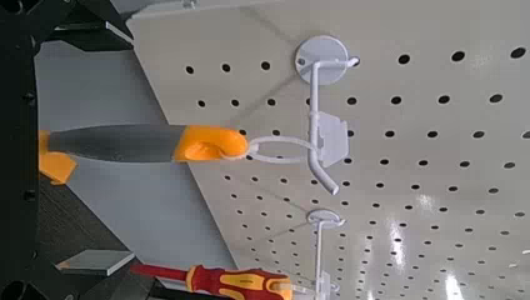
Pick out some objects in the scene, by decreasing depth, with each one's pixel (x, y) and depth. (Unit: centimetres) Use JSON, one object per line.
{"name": "white metal pegboard hook", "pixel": [321, 219], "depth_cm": 28.6}
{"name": "orange and gray handle tool", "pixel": [253, 284], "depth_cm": 23.8}
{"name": "white pegboard", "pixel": [433, 196], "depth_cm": 23.7}
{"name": "white metal pegboard hook", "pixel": [323, 59], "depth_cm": 17.0}
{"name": "orange and gray handle tool", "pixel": [114, 143], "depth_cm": 12.7}

